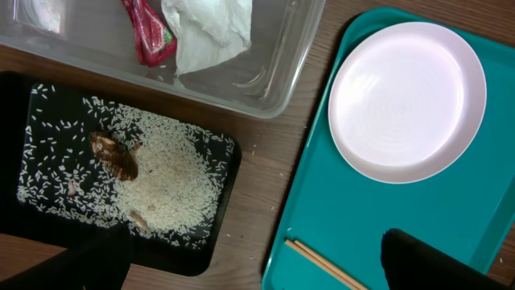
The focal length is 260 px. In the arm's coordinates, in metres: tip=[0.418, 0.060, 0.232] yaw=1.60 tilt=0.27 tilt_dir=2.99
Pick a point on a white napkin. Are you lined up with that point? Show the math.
White napkin: pixel (210, 22)
Spot straight below the gripper: (248, 136)
Gap right in the picture ≈ -0.039 m
Gap up in the picture ≈ 0.122 m
Picture right, in the arm's axes = (cos(yaw), sin(yaw)) = (cos(1.60), sin(1.60)) = (-0.029, 1.000)
Picture up, in the arm's axes = (-sin(yaw), cos(yaw)) = (-1.000, -0.029)
Move = gap right · picture right + gap up · picture up = -0.039 · (-0.029, 1.000) + 0.122 · (-1.000, -0.029) = (-0.121, -0.043) m
New position = tip + move = (0.418, 0.060) + (-0.121, -0.043) = (0.297, 0.017) m
Distance to move = √((-0.121)² + (-0.043)²) = 0.128 m
Lined up (within 0.02 m)? 0.128 ≥ 0.02, so no
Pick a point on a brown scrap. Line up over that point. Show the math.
Brown scrap: pixel (109, 152)
Spot straight below the gripper: (248, 136)
Gap right in the picture ≈ -0.164 m
Gap up in the picture ≈ -0.017 m
Picture right, in the arm's axes = (cos(yaw), sin(yaw)) = (cos(1.60), sin(1.60)) = (-0.029, 1.000)
Picture up, in the arm's axes = (-sin(yaw), cos(yaw)) = (-1.000, -0.029)
Move = gap right · picture right + gap up · picture up = -0.164 · (-0.029, 1.000) + (-0.017) · (-1.000, -0.029) = (0.022, -0.164) m
New position = tip + move = (0.418, 0.060) + (0.022, -0.164) = (0.440, -0.104) m
Distance to move = √(0.022² + (-0.164)²) = 0.165 m
Already lined up (within 0.02 m)? 0.165 ≥ 0.02, so no
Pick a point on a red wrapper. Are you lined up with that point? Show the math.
Red wrapper: pixel (156, 41)
Spot straight below the gripper: (248, 136)
Gap right in the picture ≈ -0.099 m
Gap up in the picture ≈ 0.106 m
Picture right, in the arm's axes = (cos(yaw), sin(yaw)) = (cos(1.60), sin(1.60)) = (-0.029, 1.000)
Picture up, in the arm's axes = (-sin(yaw), cos(yaw)) = (-1.000, -0.029)
Move = gap right · picture right + gap up · picture up = -0.099 · (-0.029, 1.000) + 0.106 · (-1.000, -0.029) = (-0.103, -0.102) m
New position = tip + move = (0.418, 0.060) + (-0.103, -0.102) = (0.315, -0.042) m
Distance to move = √((-0.103)² + (-0.102)²) = 0.145 m
Lined up (within 0.02 m)? 0.145 ≥ 0.02, so no
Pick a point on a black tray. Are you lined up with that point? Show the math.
Black tray: pixel (27, 224)
Spot straight below the gripper: (248, 136)
Gap right in the picture ≈ -0.280 m
Gap up in the picture ≈ -0.113 m
Picture right, in the arm's axes = (cos(yaw), sin(yaw)) = (cos(1.60), sin(1.60)) = (-0.029, 1.000)
Picture up, in the arm's axes = (-sin(yaw), cos(yaw)) = (-1.000, -0.029)
Move = gap right · picture right + gap up · picture up = -0.280 · (-0.029, 1.000) + (-0.113) · (-1.000, -0.029) = (0.121, -0.277) m
New position = tip + move = (0.418, 0.060) + (0.121, -0.277) = (0.539, -0.217) m
Distance to move = √(0.121² + (-0.277)²) = 0.302 m
Lined up (within 0.02 m)? 0.302 ≥ 0.02, so no
